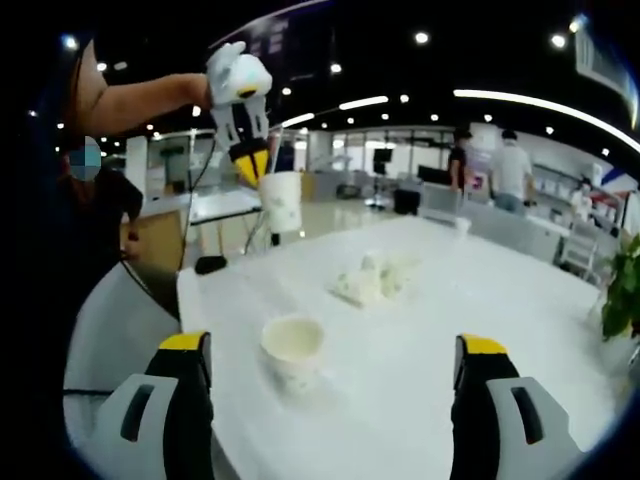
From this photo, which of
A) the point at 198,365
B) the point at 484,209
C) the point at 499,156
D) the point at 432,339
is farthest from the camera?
the point at 499,156

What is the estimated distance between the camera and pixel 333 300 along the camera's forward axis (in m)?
0.445

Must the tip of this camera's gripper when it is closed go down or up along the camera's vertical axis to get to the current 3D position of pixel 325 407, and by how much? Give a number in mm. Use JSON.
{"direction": "down", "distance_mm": 157}

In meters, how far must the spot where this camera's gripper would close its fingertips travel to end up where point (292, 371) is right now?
0.129

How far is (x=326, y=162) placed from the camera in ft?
17.329

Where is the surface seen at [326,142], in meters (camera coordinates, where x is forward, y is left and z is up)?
(5.338, 0.107, 2.759)

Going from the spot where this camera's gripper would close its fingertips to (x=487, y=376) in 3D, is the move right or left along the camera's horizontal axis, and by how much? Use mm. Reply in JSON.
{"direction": "right", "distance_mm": 52}

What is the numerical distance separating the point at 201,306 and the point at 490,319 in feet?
2.103

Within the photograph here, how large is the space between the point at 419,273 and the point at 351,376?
0.389 m

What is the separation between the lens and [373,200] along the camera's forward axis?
16.986 ft

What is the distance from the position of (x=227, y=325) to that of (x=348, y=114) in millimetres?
6121

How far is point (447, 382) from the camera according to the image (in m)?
0.235

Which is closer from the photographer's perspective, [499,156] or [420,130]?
[499,156]

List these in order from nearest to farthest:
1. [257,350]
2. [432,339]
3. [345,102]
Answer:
[257,350]
[432,339]
[345,102]

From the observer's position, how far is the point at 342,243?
2.506ft

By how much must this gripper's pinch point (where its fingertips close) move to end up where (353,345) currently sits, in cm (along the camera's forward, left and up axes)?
(19.8, -2.7, -11.5)

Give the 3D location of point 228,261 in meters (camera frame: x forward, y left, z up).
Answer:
(0.589, 0.308, -0.054)

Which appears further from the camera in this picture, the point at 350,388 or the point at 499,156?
the point at 499,156

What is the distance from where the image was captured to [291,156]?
5247 mm

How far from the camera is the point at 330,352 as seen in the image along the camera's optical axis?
0.311 metres

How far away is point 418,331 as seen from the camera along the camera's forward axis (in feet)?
1.155

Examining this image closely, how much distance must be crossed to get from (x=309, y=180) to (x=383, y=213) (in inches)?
78.76

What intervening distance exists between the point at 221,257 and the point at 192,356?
1.842 feet

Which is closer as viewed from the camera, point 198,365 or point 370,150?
point 198,365

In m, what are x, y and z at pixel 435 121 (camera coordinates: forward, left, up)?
(4.420, -2.765, 3.216)

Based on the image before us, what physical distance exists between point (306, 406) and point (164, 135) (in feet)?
22.121

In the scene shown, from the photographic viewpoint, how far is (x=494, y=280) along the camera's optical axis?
0.512 m
